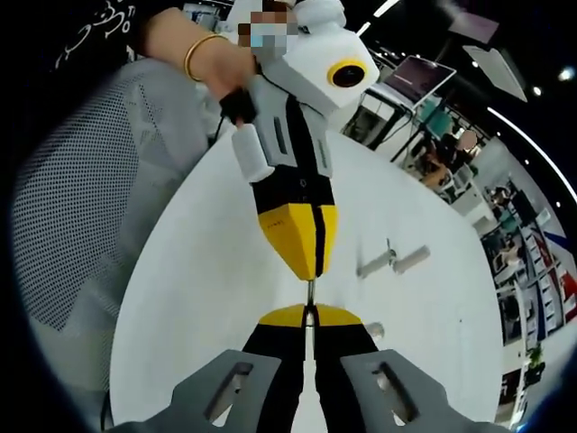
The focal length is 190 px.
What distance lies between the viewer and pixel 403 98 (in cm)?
49.8

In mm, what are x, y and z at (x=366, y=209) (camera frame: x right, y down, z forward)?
(120, -19, 334)

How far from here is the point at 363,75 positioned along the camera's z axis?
0.300 ft

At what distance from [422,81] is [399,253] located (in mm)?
613

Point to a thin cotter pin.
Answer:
[309, 293]

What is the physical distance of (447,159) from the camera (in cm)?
157.6

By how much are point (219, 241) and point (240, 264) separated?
0.04 m

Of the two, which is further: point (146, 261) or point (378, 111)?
point (378, 111)

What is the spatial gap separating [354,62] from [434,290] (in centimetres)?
39.1

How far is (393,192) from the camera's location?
1.397ft

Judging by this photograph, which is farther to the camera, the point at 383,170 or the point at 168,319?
the point at 383,170

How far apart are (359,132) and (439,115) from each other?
1144mm

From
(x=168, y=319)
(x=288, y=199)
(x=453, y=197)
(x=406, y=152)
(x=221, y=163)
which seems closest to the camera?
(x=288, y=199)

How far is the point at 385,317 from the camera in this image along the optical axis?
22.0cm

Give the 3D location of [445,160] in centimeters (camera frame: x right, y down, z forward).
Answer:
(161.0, -66.6, 159.5)

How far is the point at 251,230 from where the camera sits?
0.717ft

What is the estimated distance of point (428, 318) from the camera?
0.25 m

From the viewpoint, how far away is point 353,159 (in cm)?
43.1
